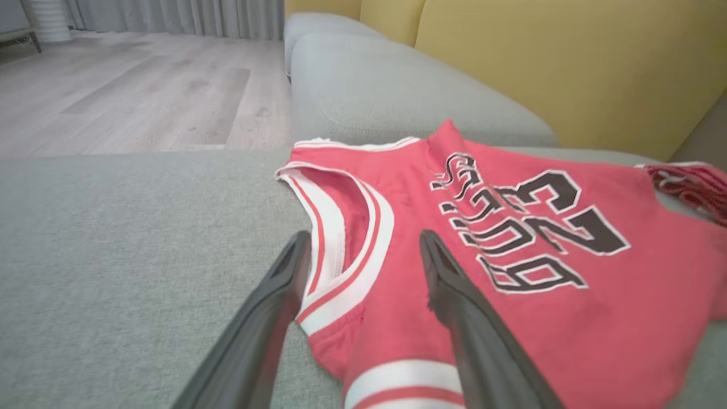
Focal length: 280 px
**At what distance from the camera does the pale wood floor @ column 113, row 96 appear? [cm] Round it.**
127

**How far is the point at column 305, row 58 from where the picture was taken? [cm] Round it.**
88

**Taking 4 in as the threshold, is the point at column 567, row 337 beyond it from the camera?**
yes

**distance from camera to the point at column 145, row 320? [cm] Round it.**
13

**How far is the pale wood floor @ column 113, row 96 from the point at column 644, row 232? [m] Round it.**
1.87

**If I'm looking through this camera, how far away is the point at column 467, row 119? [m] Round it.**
0.55

